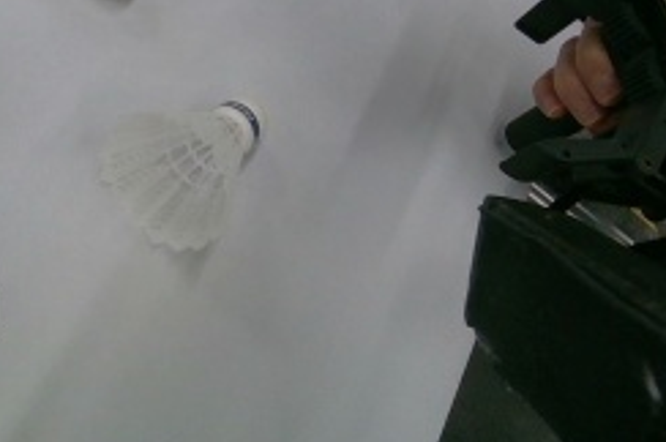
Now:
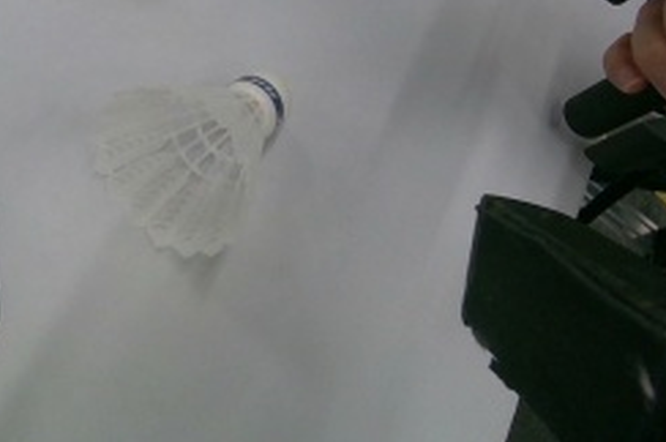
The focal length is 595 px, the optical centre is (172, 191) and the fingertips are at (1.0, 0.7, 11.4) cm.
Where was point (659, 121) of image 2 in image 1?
[556, 141]
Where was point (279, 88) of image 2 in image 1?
[256, 111]
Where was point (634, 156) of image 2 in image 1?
[537, 170]
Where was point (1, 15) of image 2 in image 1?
[22, 49]
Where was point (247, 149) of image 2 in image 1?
[228, 162]
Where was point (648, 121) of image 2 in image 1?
[547, 141]
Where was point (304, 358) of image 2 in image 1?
[280, 339]
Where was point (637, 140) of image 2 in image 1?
[535, 157]
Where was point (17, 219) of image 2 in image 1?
[33, 221]
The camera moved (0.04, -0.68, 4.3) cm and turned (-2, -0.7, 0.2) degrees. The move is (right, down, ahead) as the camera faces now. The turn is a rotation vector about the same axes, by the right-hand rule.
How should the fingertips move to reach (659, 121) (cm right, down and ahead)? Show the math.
In image 1: (556, 141)
Lens distortion: small
Without the rotation = (556, 141) rotated by (2, 0.7, -0.2) degrees = (568, 118)
Shift in x = 568 - 659 = -91 px
Pixels from centre = 568 - 172 = 396 px
Depth = (focal length · move right - pixels from centre · move ahead) / shift = (595 · 0.04 - 396 · 4.3) / (-91) = (23.8 - 1702.8) / (-91) = -1679 / (-91) = 18.5 cm
Right of the camera ≈ 15.3 cm
Down from the camera ≈ -2.2 cm
From the fingertips = (right, down, depth) - fingertips = (15.3, -2.2, 18.5) - (1.0, 0.7, 11.4) = (14.3, -2.9, 7.1) cm
Would closing now pinch that exact spot? no
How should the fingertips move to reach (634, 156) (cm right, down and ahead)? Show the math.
In image 1: (537, 170)
Lens distortion: small
Without the rotation = (537, 170) rotated by (2, 0.7, -0.2) degrees = (548, 148)
Shift in x = 548 - 634 = -86 px
Pixels from centre = 548 - 172 = 376 px
Depth = (focal length · move right - pixels from centre · move ahead) / shift = (595 · 0.04 - 376 · 4.3) / (-86) = (23.8 - 1616.8) / (-86) = -1593 / (-86) = 18.5 cm
Right of the camera ≈ 14.5 cm
Down from the camera ≈ -1.1 cm
From the fingertips = (right, down, depth) - fingertips = (14.5, -1.1, 18.5) - (1.0, 0.7, 11.4) = (13.5, -1.8, 7.1) cm
Would closing now pinch that exact spot? no
